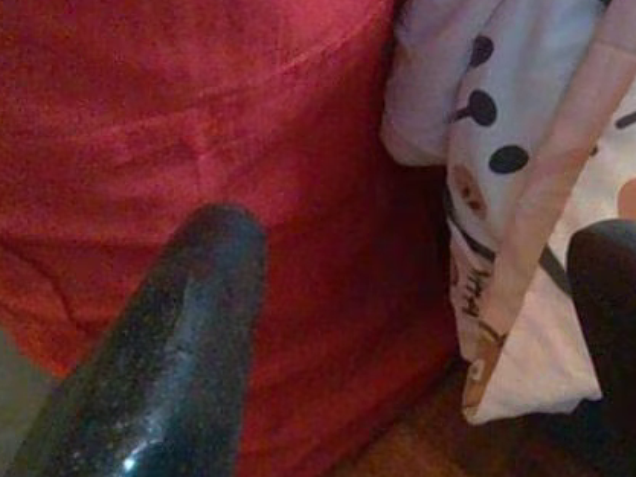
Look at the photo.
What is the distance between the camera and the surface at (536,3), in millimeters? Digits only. 287
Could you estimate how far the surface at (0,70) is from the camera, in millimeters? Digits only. 187
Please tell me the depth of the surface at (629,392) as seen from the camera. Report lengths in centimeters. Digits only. 8.2
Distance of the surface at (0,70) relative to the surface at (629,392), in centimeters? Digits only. 18.6
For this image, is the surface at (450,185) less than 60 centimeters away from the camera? Yes
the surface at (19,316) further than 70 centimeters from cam No
